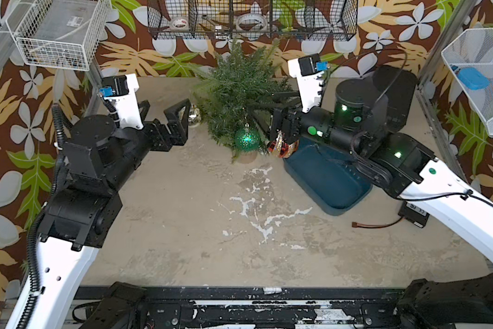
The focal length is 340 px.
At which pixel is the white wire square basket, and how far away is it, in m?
(62, 22), 0.875 m
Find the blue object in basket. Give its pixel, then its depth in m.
(472, 77), 0.877 m
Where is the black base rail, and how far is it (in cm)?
(169, 313), 76.4 cm
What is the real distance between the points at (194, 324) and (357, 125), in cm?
59.7
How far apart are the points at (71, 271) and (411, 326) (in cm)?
62.8
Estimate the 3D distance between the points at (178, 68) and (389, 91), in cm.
74.5
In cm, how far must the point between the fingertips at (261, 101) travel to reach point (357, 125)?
20.6
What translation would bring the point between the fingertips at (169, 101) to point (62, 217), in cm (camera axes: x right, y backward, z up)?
-9.5, 20.1, -16.1
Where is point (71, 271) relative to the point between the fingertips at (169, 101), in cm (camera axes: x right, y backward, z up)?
-7.0, 22.7, -22.0
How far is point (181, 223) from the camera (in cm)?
90.4
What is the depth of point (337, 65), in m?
1.203
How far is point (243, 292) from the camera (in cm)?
81.8
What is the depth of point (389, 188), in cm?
49.3
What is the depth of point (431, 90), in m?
1.237
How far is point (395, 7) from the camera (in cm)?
104.1
